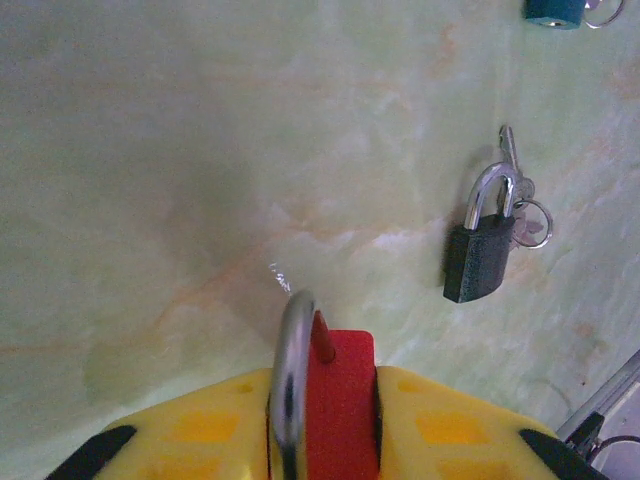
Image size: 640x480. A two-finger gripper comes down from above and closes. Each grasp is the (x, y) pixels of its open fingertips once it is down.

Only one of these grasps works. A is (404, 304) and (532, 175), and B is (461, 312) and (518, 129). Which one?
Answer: B

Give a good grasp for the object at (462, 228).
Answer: [[469, 313], [503, 110]]

